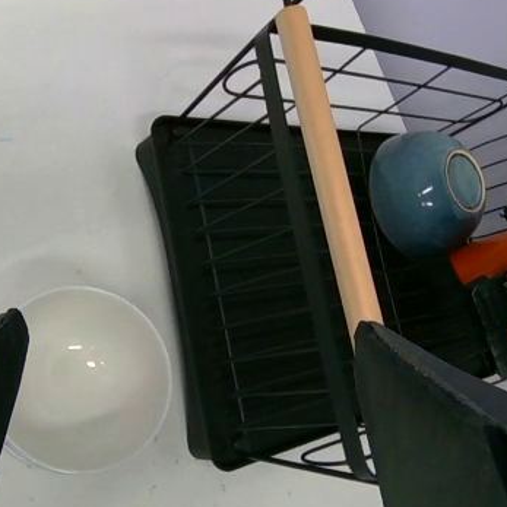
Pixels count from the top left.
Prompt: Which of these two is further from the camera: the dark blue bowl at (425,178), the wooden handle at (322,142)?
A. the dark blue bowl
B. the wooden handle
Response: A. the dark blue bowl

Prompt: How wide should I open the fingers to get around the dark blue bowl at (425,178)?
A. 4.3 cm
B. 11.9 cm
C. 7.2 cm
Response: B. 11.9 cm

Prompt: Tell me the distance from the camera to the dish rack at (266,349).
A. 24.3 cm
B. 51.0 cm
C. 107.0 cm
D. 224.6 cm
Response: B. 51.0 cm

